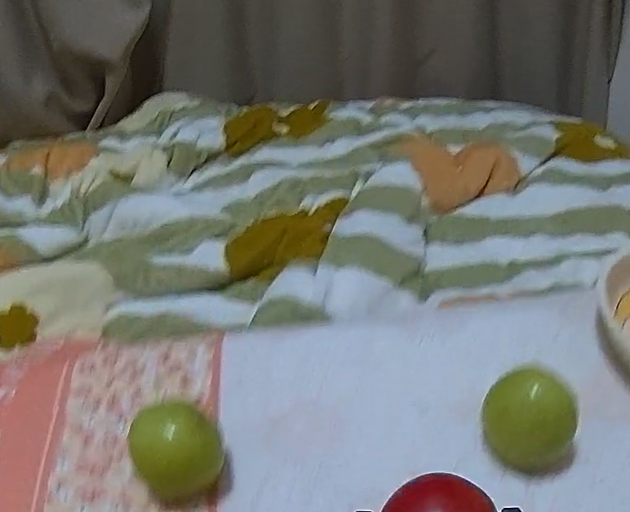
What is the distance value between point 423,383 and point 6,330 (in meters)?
0.591

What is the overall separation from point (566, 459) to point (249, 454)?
0.601 ft

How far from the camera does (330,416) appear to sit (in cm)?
35.5

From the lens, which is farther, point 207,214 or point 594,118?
point 594,118

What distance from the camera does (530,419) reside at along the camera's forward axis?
0.291m

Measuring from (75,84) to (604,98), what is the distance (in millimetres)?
1271

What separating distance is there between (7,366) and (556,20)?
1.457m

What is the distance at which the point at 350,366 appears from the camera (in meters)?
0.392

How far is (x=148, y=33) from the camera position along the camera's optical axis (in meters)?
1.336

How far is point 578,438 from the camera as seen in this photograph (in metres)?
0.323

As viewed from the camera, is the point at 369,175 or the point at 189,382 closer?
the point at 189,382

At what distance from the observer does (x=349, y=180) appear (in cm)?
99.2

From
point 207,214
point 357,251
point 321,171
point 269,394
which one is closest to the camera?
point 269,394

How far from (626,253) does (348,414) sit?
251 mm

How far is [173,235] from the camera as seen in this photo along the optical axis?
2.914 ft

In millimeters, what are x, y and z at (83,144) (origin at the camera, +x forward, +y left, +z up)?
(1242, 501, 256)

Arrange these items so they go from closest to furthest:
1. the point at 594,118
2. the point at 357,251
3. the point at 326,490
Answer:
the point at 326,490 → the point at 357,251 → the point at 594,118

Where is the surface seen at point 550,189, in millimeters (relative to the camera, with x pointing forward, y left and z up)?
(972, -386, 123)

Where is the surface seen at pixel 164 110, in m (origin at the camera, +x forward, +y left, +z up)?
(1.285, 0.333, 0.323)

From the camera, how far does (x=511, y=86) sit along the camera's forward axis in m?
1.537

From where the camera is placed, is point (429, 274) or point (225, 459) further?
point (429, 274)

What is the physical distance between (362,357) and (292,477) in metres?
0.105

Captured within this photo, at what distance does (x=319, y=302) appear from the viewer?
2.266ft
